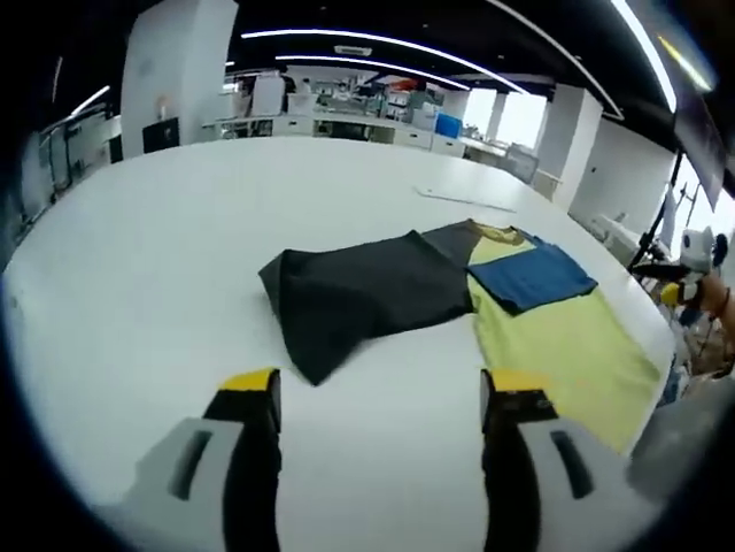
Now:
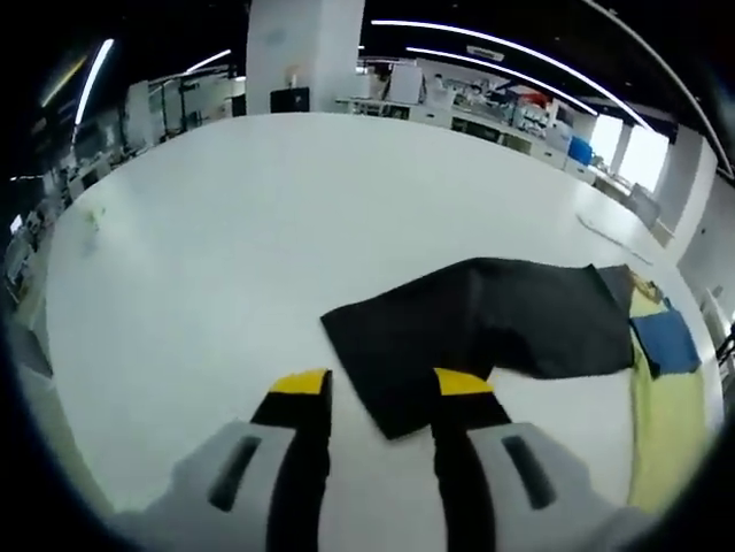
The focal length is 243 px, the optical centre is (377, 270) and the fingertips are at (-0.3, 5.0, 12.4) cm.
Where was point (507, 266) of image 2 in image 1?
[313, 257]
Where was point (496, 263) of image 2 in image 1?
[304, 257]
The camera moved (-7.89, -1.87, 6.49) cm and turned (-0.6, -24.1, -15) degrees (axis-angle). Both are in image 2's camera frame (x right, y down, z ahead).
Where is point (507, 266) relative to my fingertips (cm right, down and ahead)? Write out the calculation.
Same point in image 1: (313, 257)
Lens distortion: too large to triangulate
Depth by eye ≈ 19.6 cm
Right of the camera ≈ 11.6 cm
Down from the camera ≈ -0.4 cm
From the fingertips = (right, down, depth) − fingertips = (11.6, -0.4, 19.6) − (-0.3, 5.0, 12.4) = (11.9, -5.4, 7.2) cm
Between the fingers? no
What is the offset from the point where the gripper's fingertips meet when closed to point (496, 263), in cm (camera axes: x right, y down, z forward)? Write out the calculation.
Same point in image 1: (304, 257)
Lens distortion: too large to triangulate
Depth by eye ≈ 19.3 cm
Right of the camera ≈ 10.3 cm
Down from the camera ≈ -0.6 cm
From the fingertips = (right, down, depth) − fingertips = (10.3, -0.6, 19.3) − (-0.3, 5.0, 12.4) = (10.6, -5.6, 6.9) cm
Between the fingers? no
